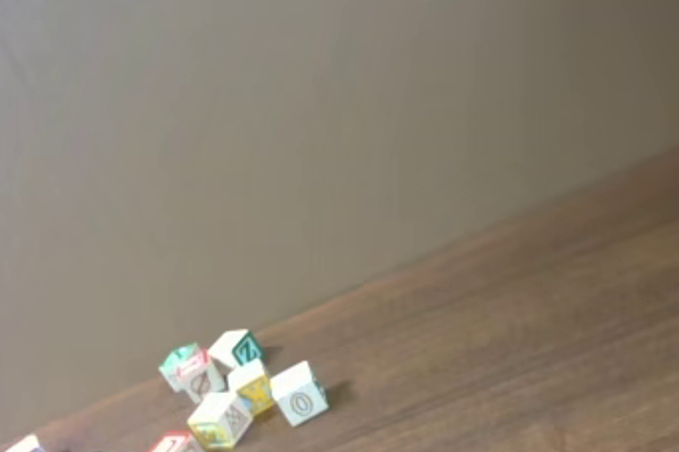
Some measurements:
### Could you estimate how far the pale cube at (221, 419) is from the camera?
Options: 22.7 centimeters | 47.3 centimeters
47.3 centimeters

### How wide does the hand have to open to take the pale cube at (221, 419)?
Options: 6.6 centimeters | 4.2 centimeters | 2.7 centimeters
4.2 centimeters

